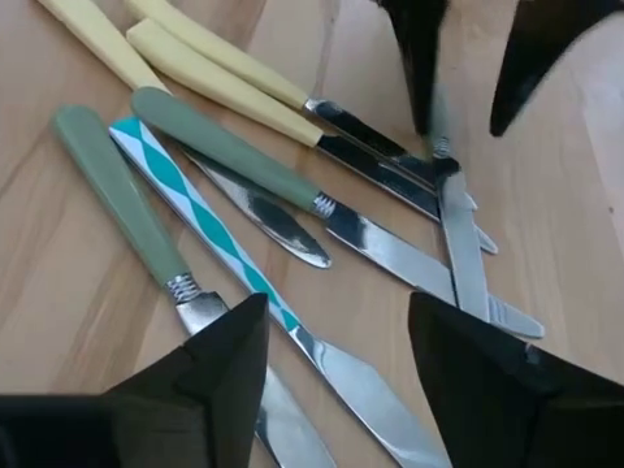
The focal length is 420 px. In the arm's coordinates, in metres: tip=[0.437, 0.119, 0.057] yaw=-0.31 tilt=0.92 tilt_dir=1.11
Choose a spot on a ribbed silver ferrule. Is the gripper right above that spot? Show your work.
Ribbed silver ferrule: at (183, 287)
Going straight down, the gripper lands at: (295, 366)
Error right in the image ≈ -0.046 m
Error up in the image ≈ 0.025 m
Image right, in the arm's axes = (cos(yaw), sin(yaw)) = (cos(-0.31), sin(-0.31)) = (0.952, -0.305)
Image up, in the arm's axes = (-sin(yaw), cos(yaw)) = (0.305, 0.952)
Move = error right × image right + error up × image up = -0.046 × (0.952, -0.305) + 0.025 × (0.305, 0.952) = (-0.036, 0.038) m
Goal = tip + move = (0.437, 0.119) + (-0.036, 0.038) = (0.401, 0.157) m
Length of the move = √((-0.036)² + 0.038²) = 0.052 m
Lined up (within 0.02 m)? 0.052 ≥ 0.02, so no
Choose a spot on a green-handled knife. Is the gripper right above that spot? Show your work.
Green-handled knife: at (285, 430)
Going straight down, the gripper lands at: (295, 366)
Error right in the image ≈ -0.004 m
Error up in the image ≈ -0.022 m
Image right, in the arm's axes = (cos(yaw), sin(yaw)) = (cos(-0.31), sin(-0.31)) = (0.952, -0.305)
Image up, in the arm's axes = (-sin(yaw), cos(yaw)) = (0.305, 0.952)
Move = error right × image right + error up × image up = -0.004 × (0.952, -0.305) + (-0.022) × (0.305, 0.952) = (-0.011, -0.020) m
Goal = tip + move = (0.437, 0.119) + (-0.011, -0.020) = (0.426, 0.099) m
Length of the move = √((-0.011)² + (-0.020)²) = 0.023 m
Lined up (within 0.02 m)? 0.023 ≥ 0.02, so no
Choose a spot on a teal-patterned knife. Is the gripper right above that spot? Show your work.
Teal-patterned knife: at (356, 382)
Going straight down, the gripper lands at: (295, 366)
Error right in the image ≈ 0.024 m
Error up in the image ≈ -0.005 m
Image right, in the arm's axes = (cos(yaw), sin(yaw)) = (cos(-0.31), sin(-0.31)) = (0.952, -0.305)
Image up, in the arm's axes = (-sin(yaw), cos(yaw)) = (0.305, 0.952)
Move = error right × image right + error up × image up = 0.024 × (0.952, -0.305) + (-0.005) × (0.305, 0.952) = (0.021, -0.012) m
Goal = tip + move = (0.437, 0.119) + (0.021, -0.012) = (0.458, 0.107) m
Length of the move = √(0.021² + (-0.012)²) = 0.024 m
Lined up (within 0.02 m)? 0.024 ≥ 0.02, so no
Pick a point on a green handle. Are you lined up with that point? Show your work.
Green handle: at (77, 122)
Going straight down, the gripper lands at: (295, 366)
Error right in the image ≈ -0.100 m
Error up in the image ≈ 0.093 m
Image right, in the arm's axes = (cos(yaw), sin(yaw)) = (cos(-0.31), sin(-0.31)) = (0.952, -0.305)
Image up, in the arm's axes = (-sin(yaw), cos(yaw)) = (0.305, 0.952)
Move = error right × image right + error up × image up = -0.100 × (0.952, -0.305) + 0.093 × (0.305, 0.952) = (-0.067, 0.119) m
Goal = tip + move = (0.437, 0.119) + (-0.067, 0.119) = (0.370, 0.238) m
Length of the move = √((-0.067)² + 0.119²) = 0.137 m
Lined up (within 0.02 m)? 0.137 ≥ 0.02, so no
